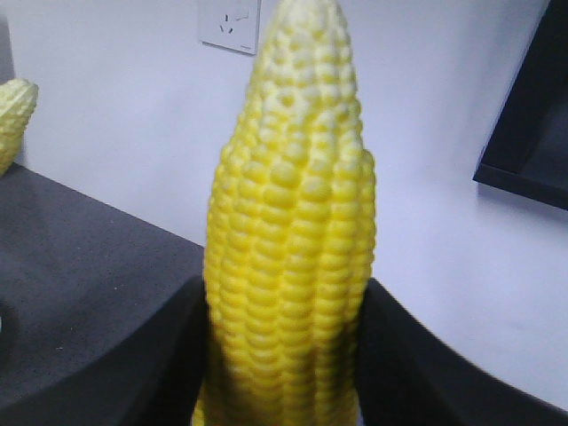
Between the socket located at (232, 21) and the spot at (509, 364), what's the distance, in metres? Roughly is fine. Around 0.60m, point to point.
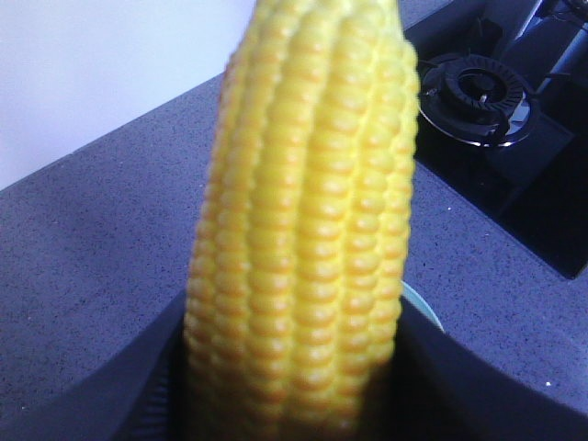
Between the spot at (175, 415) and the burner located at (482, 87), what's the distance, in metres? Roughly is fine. Around 0.64m, point to point.
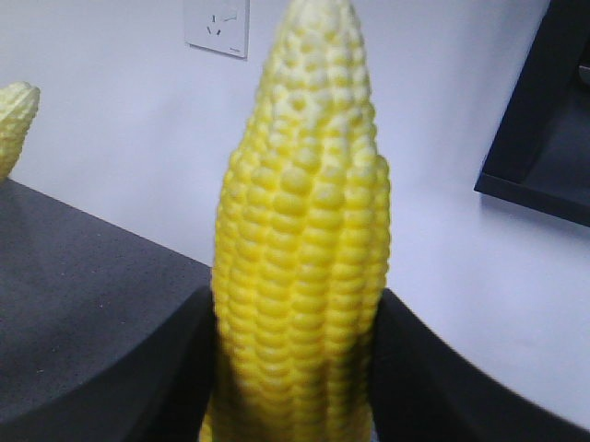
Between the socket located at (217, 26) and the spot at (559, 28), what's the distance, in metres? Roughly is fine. Around 0.38m, point to point.
